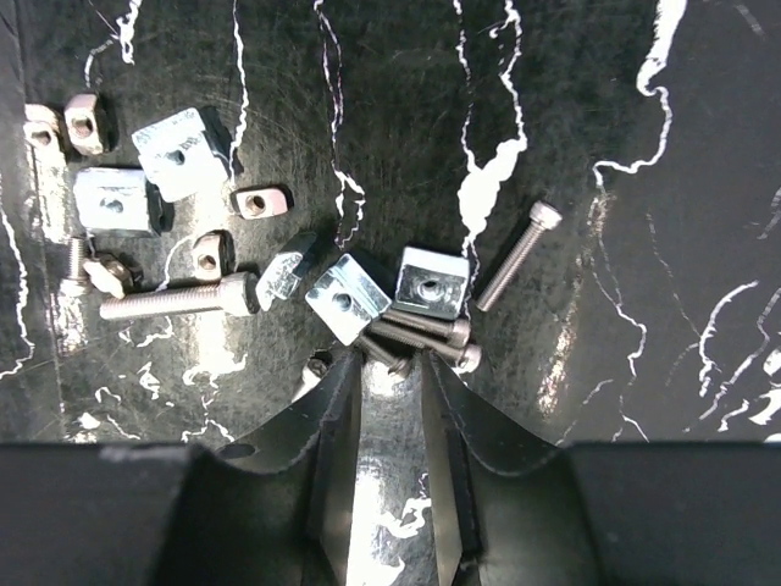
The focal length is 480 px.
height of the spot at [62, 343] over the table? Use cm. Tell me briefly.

It's 0.0 cm up.

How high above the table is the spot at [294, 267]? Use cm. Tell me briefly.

Its height is 2.0 cm.

